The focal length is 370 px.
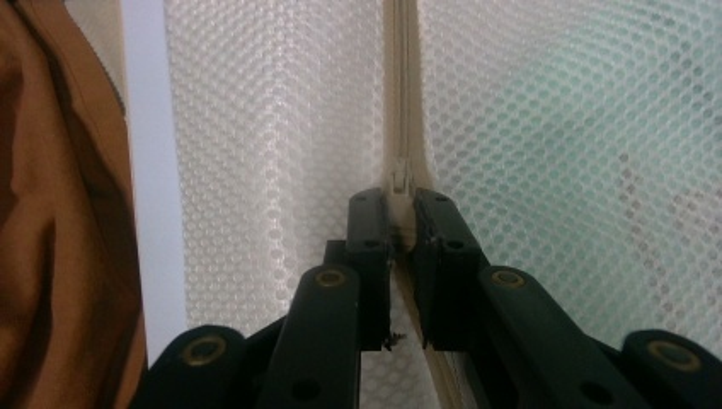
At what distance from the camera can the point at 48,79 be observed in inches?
7.20

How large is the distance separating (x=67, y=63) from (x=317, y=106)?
16.0 centimetres

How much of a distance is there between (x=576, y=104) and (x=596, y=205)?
33mm

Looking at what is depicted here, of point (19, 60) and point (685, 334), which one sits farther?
point (19, 60)

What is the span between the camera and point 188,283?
0.401ft

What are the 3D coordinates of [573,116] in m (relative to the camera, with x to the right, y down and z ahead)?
(0.069, -0.028, 0.120)

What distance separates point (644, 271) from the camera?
4.62 inches

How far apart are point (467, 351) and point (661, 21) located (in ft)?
0.41

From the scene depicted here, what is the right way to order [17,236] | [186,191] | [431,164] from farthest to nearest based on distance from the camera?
[17,236], [186,191], [431,164]

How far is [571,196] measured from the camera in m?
0.12

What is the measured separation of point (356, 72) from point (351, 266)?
0.06 metres

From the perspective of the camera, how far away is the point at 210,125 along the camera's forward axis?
124 mm

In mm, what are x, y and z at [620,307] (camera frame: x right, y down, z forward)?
(80, 32, 113)

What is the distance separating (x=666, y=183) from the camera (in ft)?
0.39

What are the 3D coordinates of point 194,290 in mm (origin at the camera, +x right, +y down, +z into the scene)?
(-55, 29, 122)

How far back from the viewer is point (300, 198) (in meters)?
0.12

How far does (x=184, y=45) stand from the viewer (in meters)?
0.12

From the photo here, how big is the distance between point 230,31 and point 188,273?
3.23 inches

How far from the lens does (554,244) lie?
120mm

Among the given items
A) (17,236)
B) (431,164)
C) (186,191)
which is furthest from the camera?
(17,236)

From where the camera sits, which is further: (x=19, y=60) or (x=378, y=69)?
(x=19, y=60)

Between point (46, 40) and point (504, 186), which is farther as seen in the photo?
point (46, 40)

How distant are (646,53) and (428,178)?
0.09 m
